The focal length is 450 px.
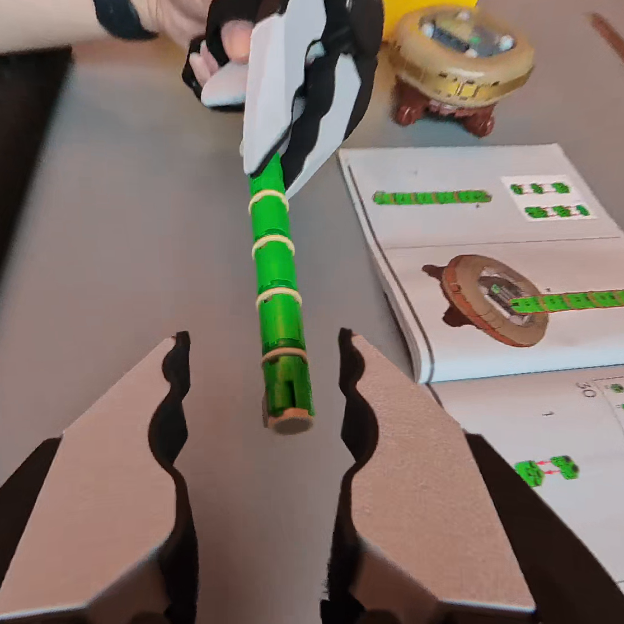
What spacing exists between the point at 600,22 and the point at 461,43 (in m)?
0.303

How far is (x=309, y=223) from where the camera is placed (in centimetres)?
29.4

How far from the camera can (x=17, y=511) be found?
68mm

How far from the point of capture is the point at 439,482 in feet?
0.264

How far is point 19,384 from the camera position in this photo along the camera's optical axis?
0.195 meters

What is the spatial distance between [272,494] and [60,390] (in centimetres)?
10.9

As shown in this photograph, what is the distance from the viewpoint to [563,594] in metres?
0.062

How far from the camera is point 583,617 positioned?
0.059m

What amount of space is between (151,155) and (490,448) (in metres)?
0.296

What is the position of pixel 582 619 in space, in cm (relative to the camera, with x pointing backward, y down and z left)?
(-5.9, 4.2, -3.6)

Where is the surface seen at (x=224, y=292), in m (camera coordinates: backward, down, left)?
(-0.248, -0.010, 0.049)

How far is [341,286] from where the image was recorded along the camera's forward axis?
0.264 meters

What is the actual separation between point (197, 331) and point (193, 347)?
0.010 m

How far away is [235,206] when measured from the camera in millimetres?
294

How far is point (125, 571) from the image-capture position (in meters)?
0.059

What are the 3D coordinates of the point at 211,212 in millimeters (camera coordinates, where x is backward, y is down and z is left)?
(-286, -59, 64)

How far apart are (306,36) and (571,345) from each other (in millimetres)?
198

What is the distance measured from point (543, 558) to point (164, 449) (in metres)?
0.072
